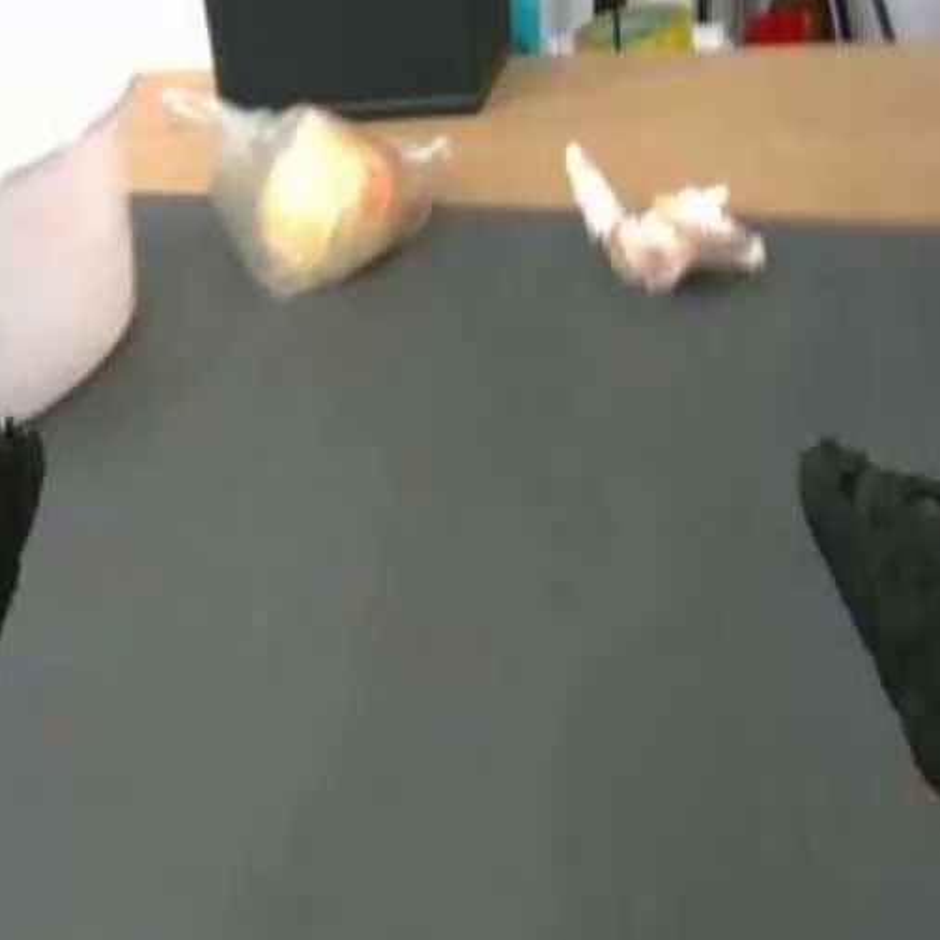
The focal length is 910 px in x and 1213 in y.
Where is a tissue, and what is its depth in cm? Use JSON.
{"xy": [666, 234], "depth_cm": 40.5}
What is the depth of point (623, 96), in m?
0.619
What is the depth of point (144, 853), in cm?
25.0
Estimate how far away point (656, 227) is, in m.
0.409
